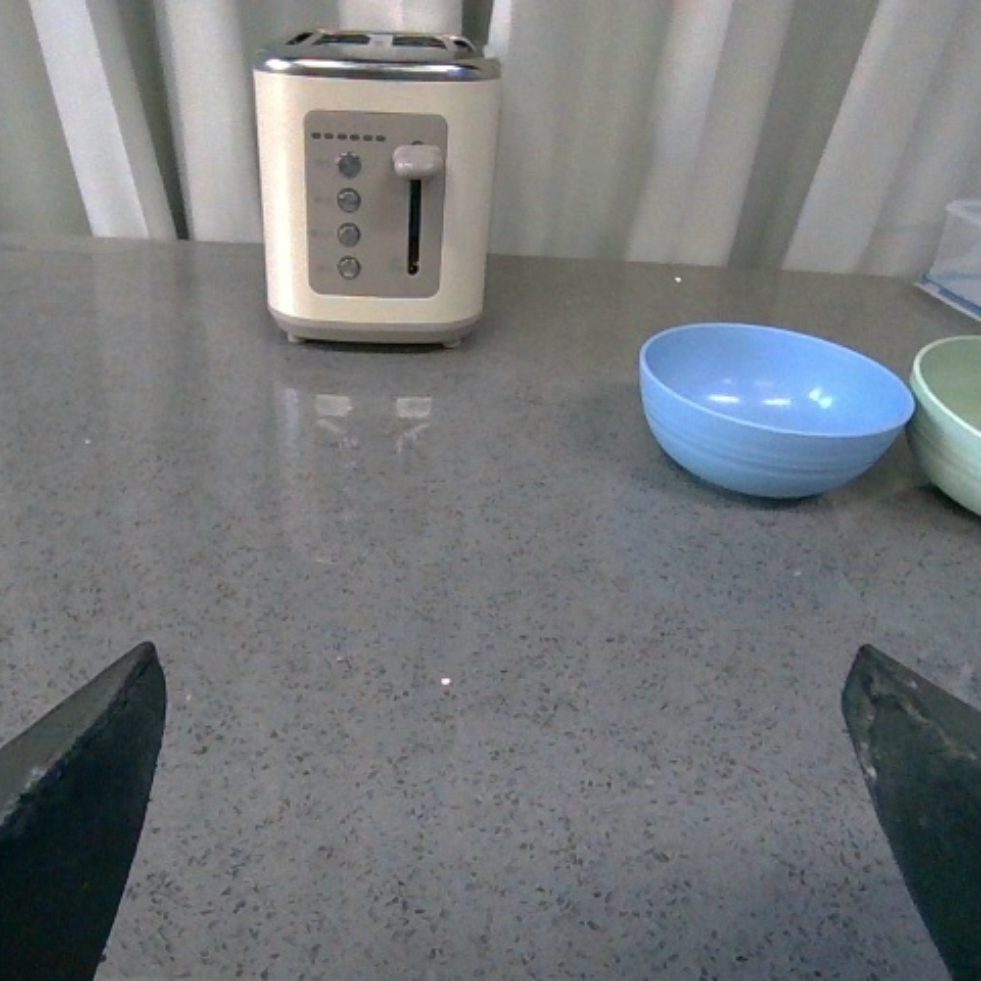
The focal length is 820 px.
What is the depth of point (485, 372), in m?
0.54
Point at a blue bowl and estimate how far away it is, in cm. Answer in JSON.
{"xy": [785, 438], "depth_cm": 36.4}
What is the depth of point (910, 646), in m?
0.33
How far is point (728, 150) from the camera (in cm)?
71.9
